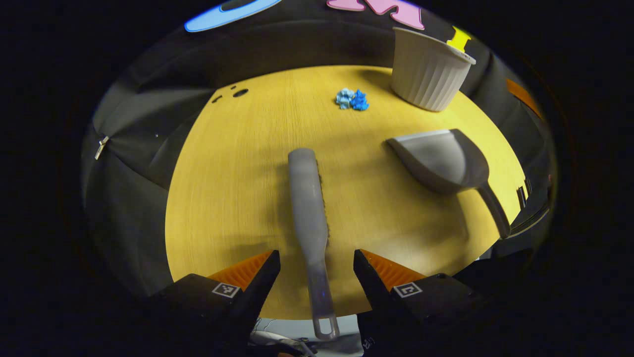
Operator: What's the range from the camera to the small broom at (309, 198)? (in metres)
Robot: 0.172 m
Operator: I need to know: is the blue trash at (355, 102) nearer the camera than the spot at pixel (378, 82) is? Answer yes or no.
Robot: Yes
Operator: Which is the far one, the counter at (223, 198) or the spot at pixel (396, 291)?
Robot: The counter at (223, 198)
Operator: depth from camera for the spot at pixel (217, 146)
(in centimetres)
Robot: 28.8 cm
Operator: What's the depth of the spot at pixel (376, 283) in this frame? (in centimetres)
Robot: 8.1 cm
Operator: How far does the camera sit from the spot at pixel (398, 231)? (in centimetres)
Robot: 18.9 cm
